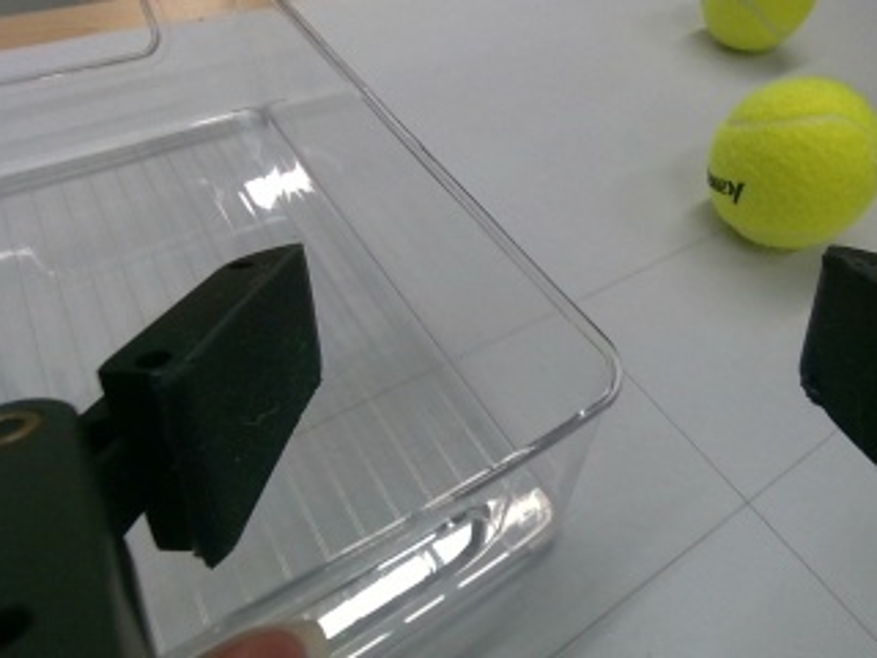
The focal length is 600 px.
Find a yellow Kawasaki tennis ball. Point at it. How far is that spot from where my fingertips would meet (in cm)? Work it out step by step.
Where the fingertips would meet: at (549, 303), depth ≈ 10.8 cm
Yellow Kawasaki tennis ball: at (798, 141), depth ≈ 21.2 cm
Ahead = object depth - fingertip depth = 21.2 - 10.8 = 10.4 cm
Right of the fingertips ≈ 9.4 cm
Down from the fingertips ≈ -6.3 cm
Total distance = √(ahead² + right² + down²) = √(10.4² + 9.4² + (-6.3)²) = 15.4 cm
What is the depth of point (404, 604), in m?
0.150
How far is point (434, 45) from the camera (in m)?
0.351
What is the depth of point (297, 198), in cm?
25.1
